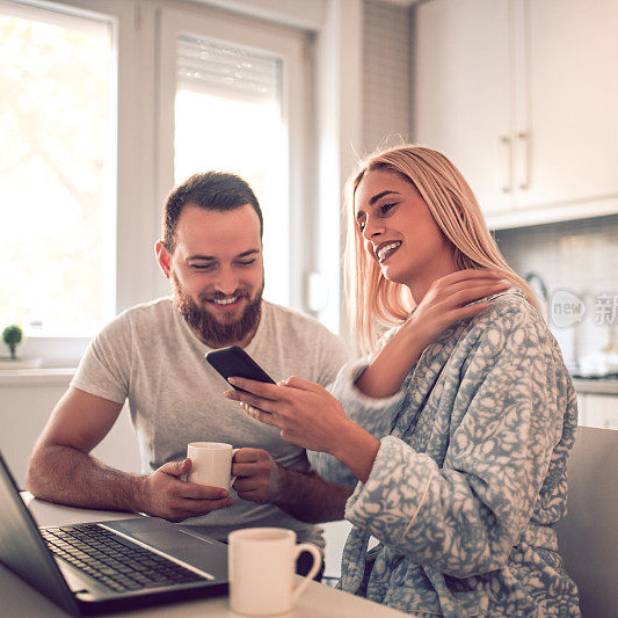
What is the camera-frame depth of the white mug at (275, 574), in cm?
67.1
